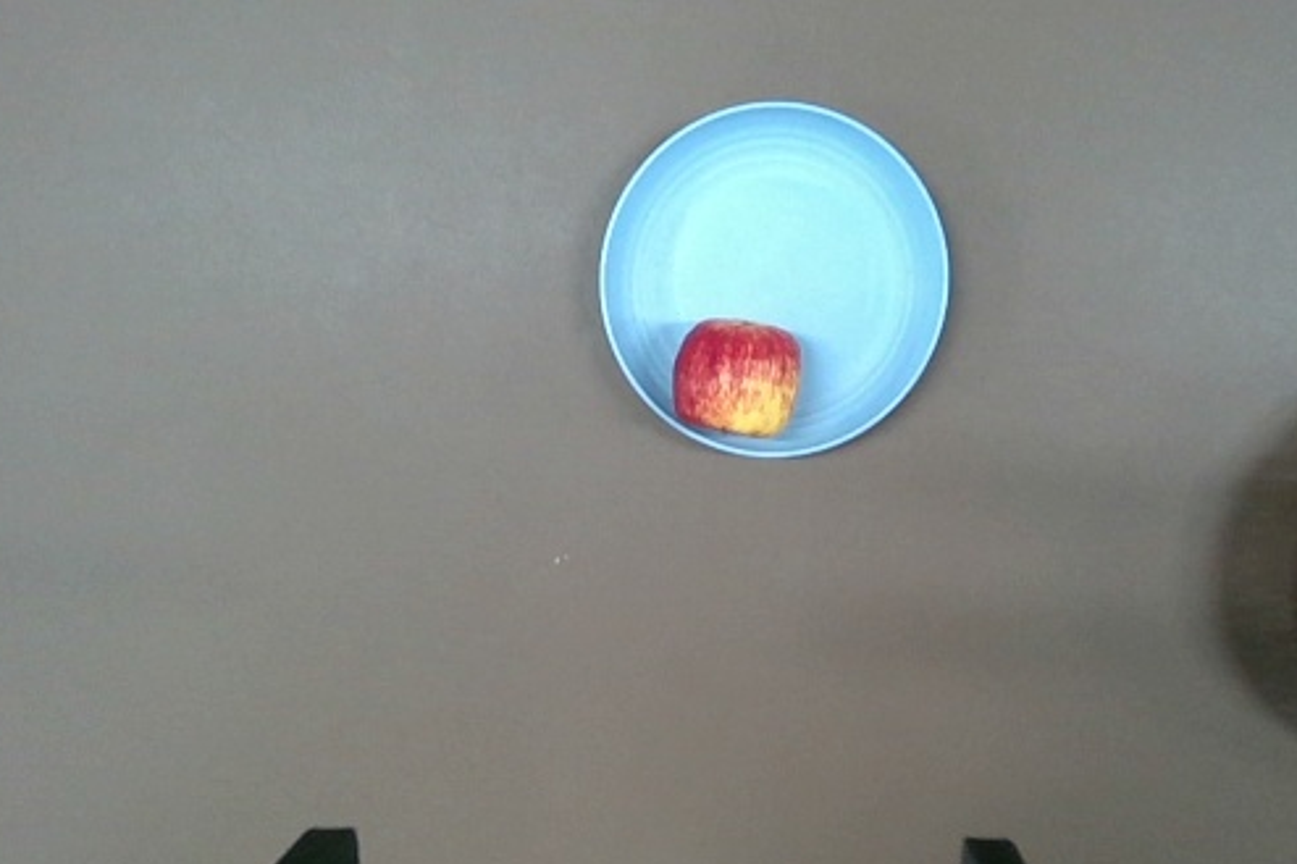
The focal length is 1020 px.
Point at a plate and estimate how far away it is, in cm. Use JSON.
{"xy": [796, 227], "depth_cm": 59.1}
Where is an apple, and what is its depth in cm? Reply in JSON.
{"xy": [741, 376], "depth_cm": 54.7}
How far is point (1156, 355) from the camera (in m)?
0.608
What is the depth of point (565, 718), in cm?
65.9
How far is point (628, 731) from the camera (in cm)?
65.9
